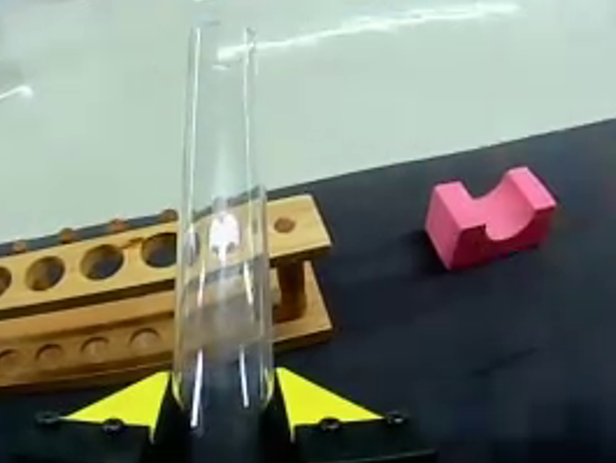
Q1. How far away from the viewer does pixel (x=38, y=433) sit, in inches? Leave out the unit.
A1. 2.8

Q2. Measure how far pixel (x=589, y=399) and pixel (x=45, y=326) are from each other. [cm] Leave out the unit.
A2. 32.7

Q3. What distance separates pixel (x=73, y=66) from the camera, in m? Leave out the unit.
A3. 2.331

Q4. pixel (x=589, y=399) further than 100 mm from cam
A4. Yep

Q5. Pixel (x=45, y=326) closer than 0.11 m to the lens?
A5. Nope

